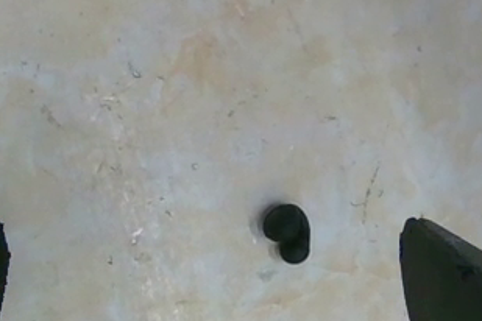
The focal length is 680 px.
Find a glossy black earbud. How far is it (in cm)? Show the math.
Position in the image: (289, 231)
Opposite edges: (285, 203), (285, 261)
Size in pixels = 261 - 203 = 58 px
Physical size ≈ 2.5 cm
Distance from the camera = focal length · physical size / size in pixels = 680 · 2.5 / 58 = 29.3 cm
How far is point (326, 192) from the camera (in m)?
0.316
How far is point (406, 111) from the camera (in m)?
0.341
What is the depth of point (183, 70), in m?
0.283
